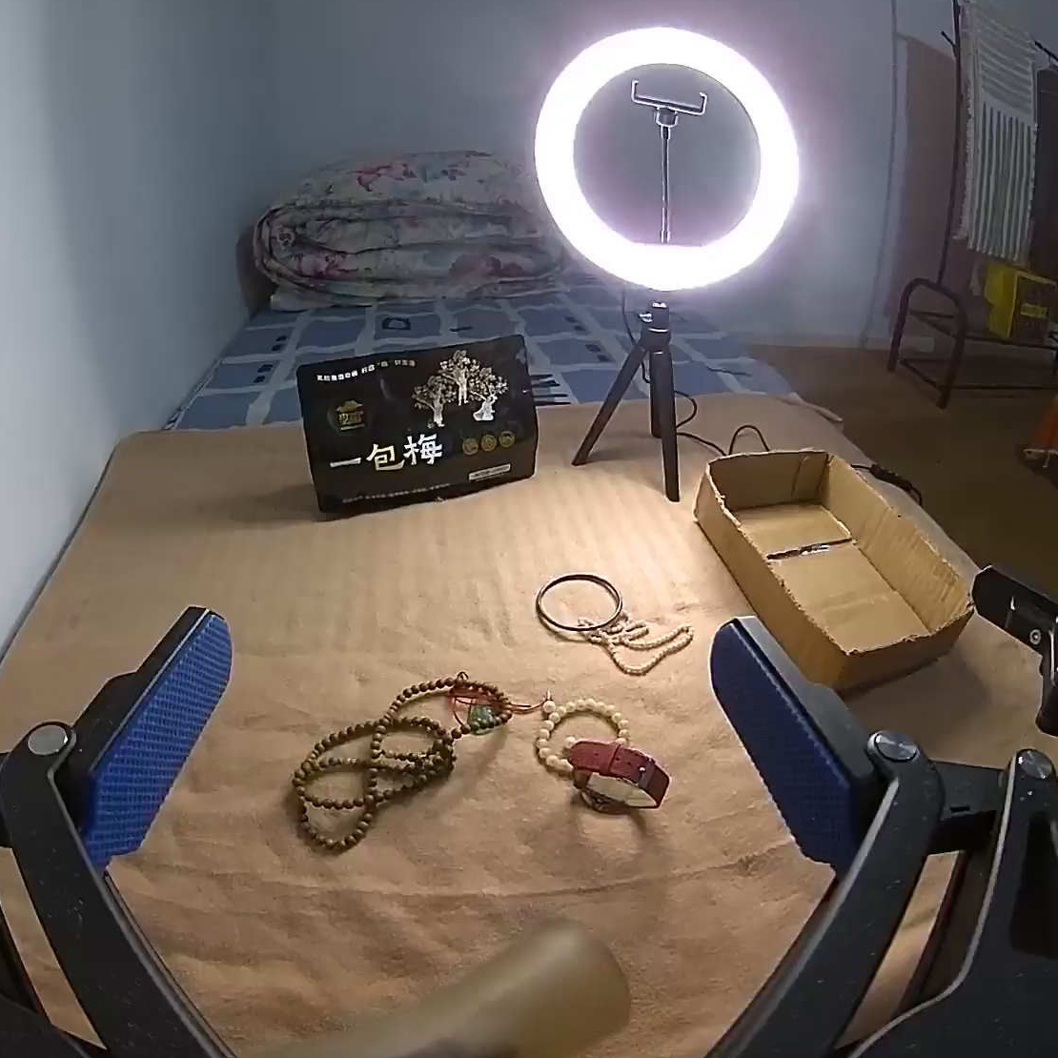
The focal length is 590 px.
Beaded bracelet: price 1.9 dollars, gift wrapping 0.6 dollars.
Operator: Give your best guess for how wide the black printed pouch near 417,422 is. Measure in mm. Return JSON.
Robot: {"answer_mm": 150}
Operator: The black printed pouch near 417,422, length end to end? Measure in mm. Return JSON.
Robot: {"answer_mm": 238}
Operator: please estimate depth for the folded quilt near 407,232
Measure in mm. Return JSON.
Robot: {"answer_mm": 1230}
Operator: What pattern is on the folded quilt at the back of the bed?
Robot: The quilt has a floral pattern.
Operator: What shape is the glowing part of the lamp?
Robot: Ring
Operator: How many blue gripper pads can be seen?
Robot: Two
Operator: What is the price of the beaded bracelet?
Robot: The beaded bracelet costs 1.9 dollars.
